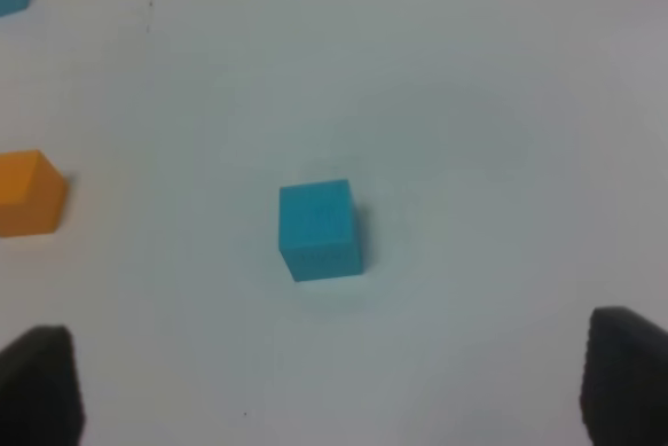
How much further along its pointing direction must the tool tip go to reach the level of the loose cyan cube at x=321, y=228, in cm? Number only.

23

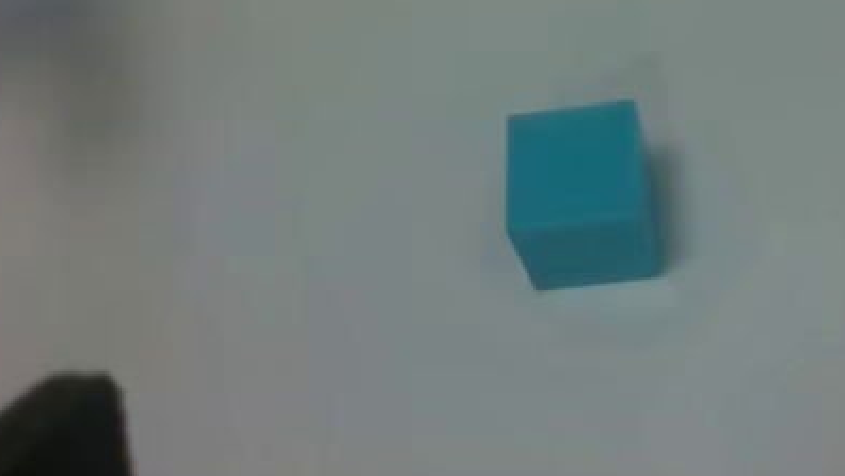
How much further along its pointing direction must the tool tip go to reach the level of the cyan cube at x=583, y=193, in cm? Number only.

23

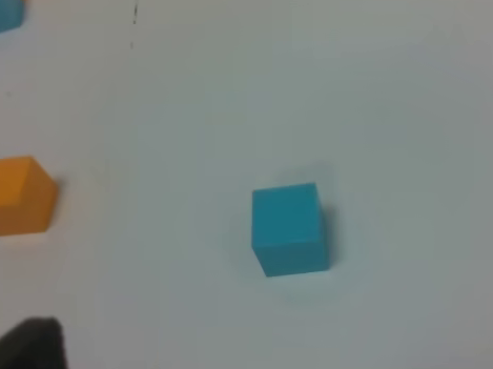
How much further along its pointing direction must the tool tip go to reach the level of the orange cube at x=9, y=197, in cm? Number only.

30

